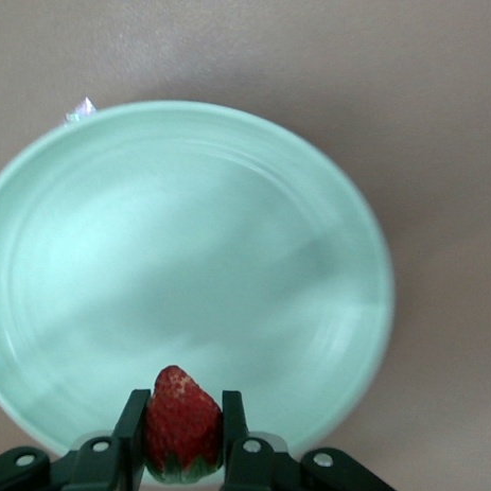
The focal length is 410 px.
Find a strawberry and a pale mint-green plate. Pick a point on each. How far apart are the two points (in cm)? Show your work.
Strawberry: pixel (182, 419), depth ≈ 12.9 cm
Pale mint-green plate: pixel (157, 235), depth ≈ 19.4 cm
Gap across the image ≈ 6.4 cm
Depth gap = 19.4 − 12.9 = 6.5 cm
Distance = √(gap across the image² + depth gap²) = √(6.4² + 6.5²) = 9.1 cm
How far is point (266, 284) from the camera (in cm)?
20.4
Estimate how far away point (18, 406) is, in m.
0.20
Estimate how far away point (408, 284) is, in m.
0.21
